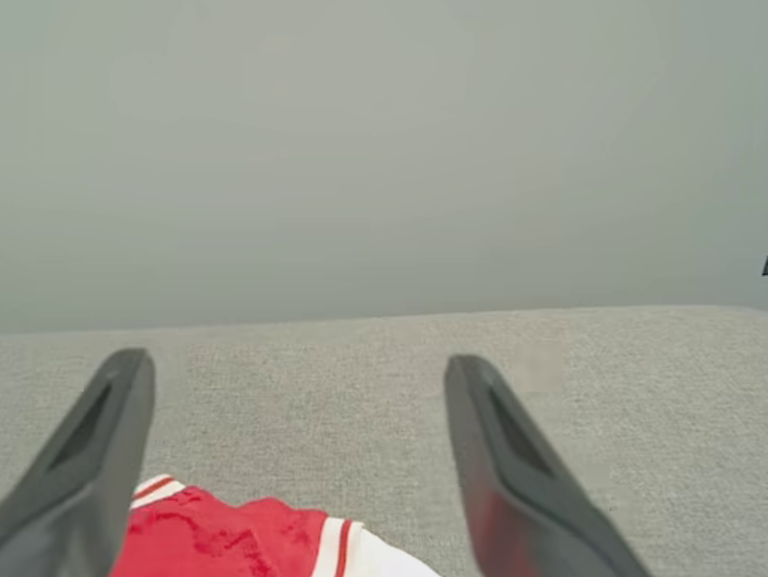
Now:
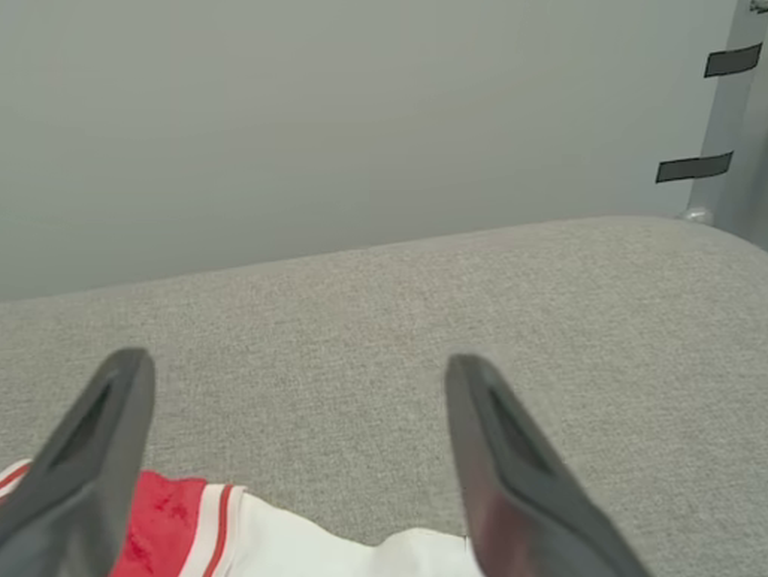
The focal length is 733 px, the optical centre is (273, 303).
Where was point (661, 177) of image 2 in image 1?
[767, 270]
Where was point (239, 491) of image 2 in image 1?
[358, 526]
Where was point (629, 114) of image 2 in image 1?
[740, 206]
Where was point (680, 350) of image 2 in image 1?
out of view
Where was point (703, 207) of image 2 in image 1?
out of view
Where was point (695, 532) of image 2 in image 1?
out of view
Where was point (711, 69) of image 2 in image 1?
out of view
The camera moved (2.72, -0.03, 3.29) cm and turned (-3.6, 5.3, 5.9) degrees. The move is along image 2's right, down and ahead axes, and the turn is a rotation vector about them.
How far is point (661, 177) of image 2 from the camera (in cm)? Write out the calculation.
Same point in image 1: (767, 270)
Lens distortion: small
With the camera's turn undone = (767, 270) rotated by (3.6, -5.3, -5.9) degrees = (669, 182)
Shift in x = 669 - 661 = 8 px, too small to triangulate
Depth by eye ~ 65.0 cm
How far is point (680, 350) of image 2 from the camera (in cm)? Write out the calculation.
Same point in image 1: out of view, so can't triangulate
Depth by eye ~ 33.8 cm
